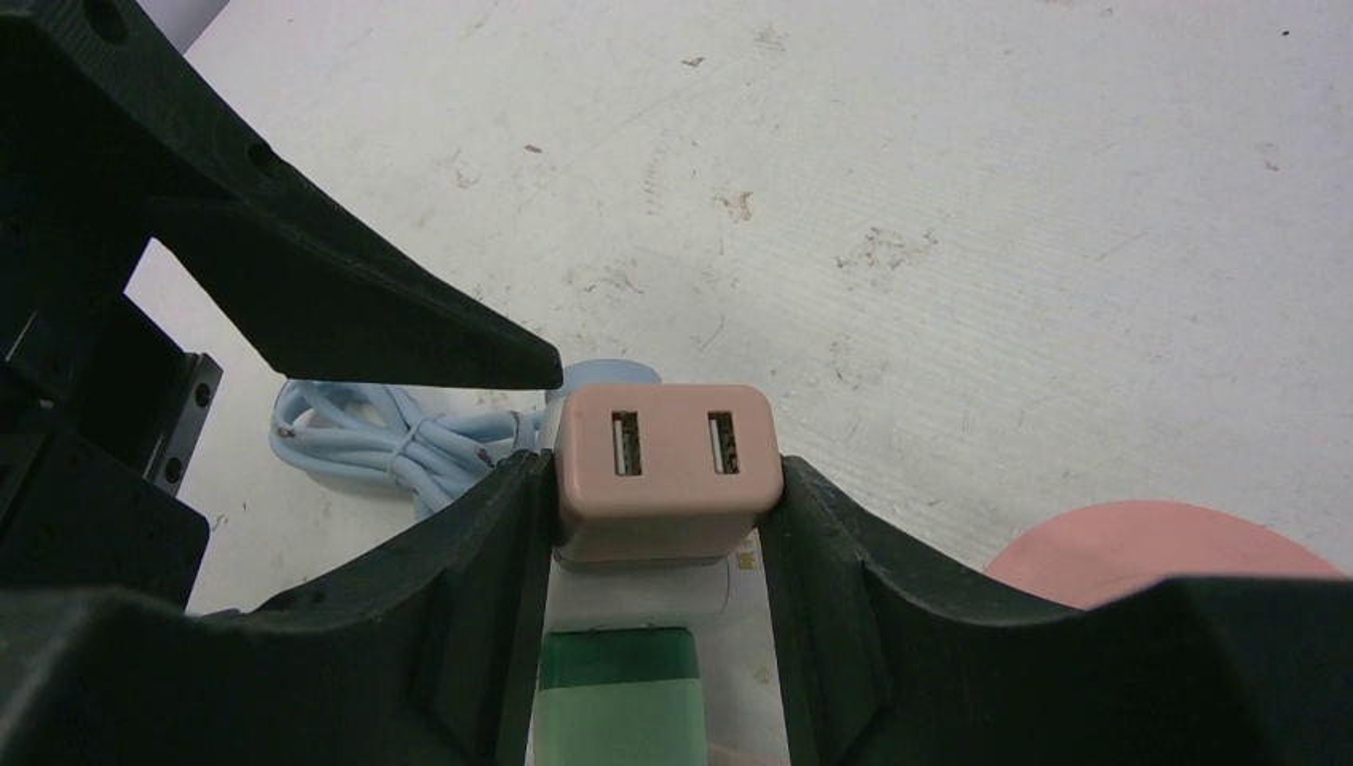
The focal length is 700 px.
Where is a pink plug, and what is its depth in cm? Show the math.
Pixel: (667, 473)
Edges: (556, 475), (783, 470)
Span in the image = √((783 − 556)² + (475 − 470)²) = 227 px
Actual span ≈ 4.0 cm
Distance from the camera = focal length × actual span ÷ span in the image = 700 × 4.0 ÷ 227 = 12.3 cm
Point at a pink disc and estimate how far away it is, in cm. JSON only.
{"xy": [1147, 551], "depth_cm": 17.3}
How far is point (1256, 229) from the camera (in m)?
0.22
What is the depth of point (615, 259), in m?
0.31
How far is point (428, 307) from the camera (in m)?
0.16
